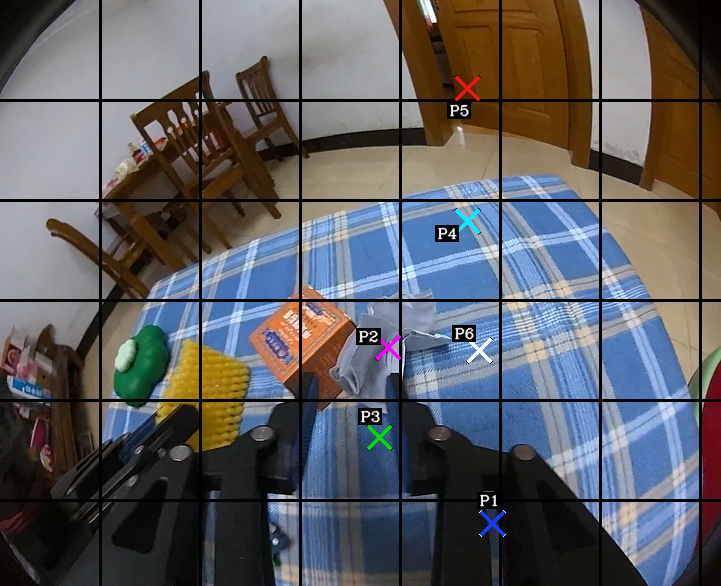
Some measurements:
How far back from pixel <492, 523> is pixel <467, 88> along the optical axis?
46.2 in.

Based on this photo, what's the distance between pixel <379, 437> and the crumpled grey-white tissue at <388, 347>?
2.0 in.

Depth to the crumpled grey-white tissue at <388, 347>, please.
5.6 in.

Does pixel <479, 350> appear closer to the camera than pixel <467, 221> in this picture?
Yes.

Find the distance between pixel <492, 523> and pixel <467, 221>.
8.5 in.

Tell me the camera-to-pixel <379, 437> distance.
5.5 in.

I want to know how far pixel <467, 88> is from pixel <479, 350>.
76.5 in.

